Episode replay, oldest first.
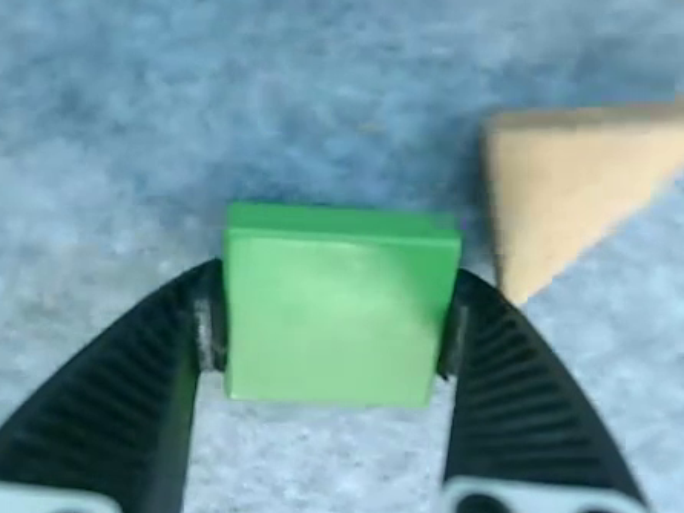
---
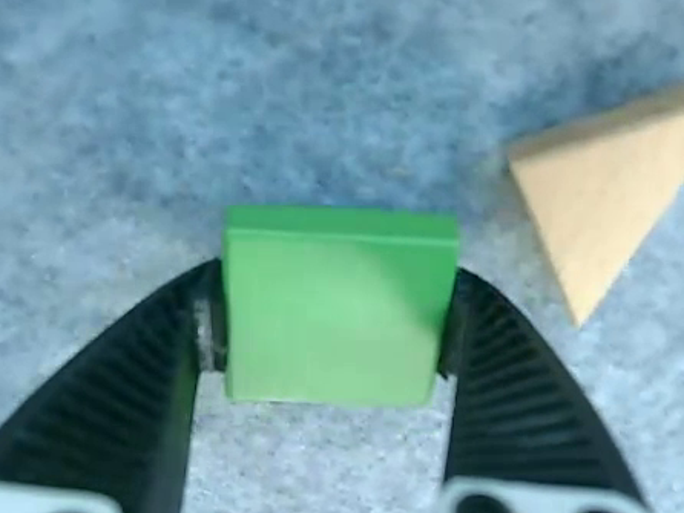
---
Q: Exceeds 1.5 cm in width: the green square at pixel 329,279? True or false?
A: true
